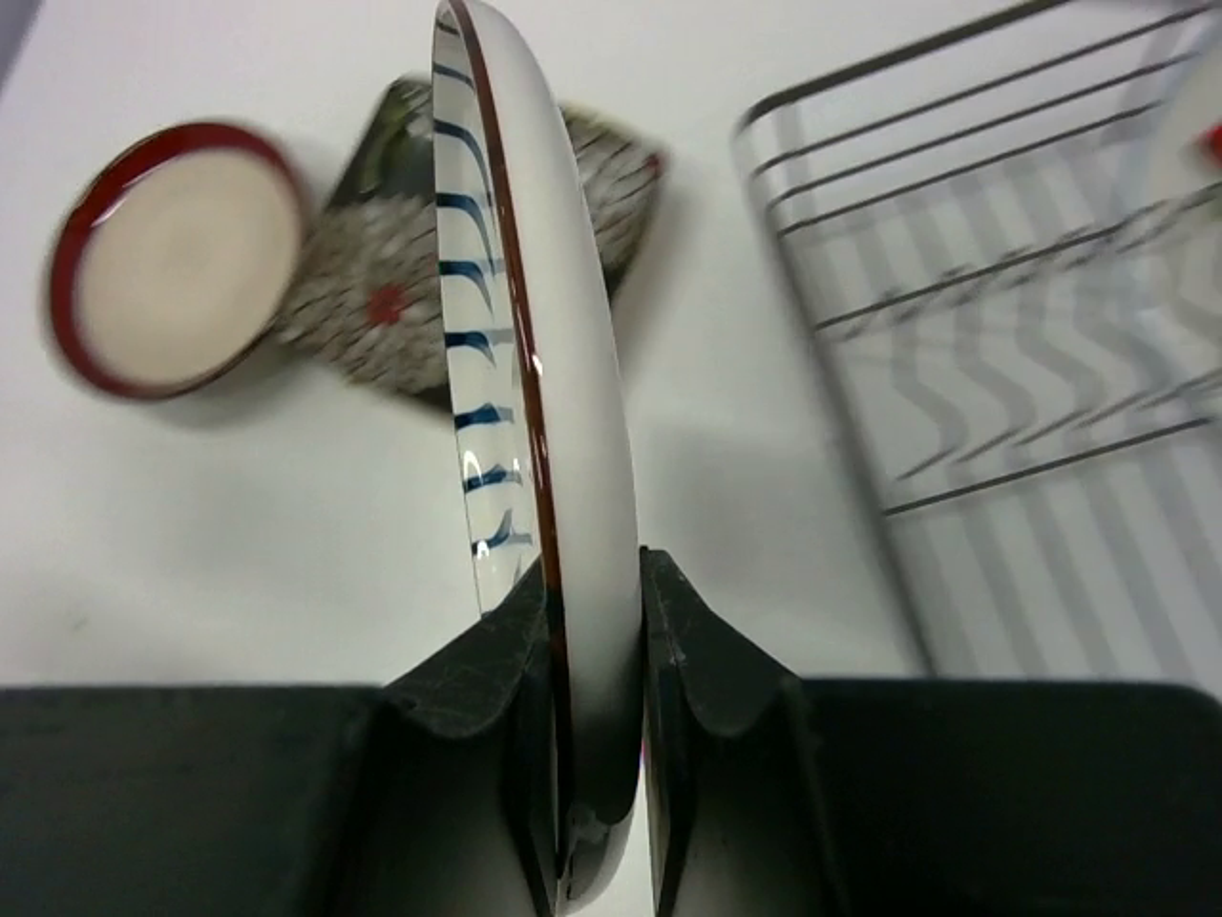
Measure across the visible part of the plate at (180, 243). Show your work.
True size ~ 19.8 cm
Opposite edges: (114, 392), (233, 127)
Size in the image = sqrt((233 - 114)**2 + (392 - 127)**2) = 290 px
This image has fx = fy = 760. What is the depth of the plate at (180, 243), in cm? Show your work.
Distance = focal length * true size / size in the image = 760 * 19.8 / 290 = 51.9 cm
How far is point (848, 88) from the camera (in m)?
0.468
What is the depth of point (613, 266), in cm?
43.9
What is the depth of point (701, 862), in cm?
6.2
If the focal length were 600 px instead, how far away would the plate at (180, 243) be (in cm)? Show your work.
Distance = focal length * true size / size in the image = 600 * 19.8 / 290 = 41.0 cm
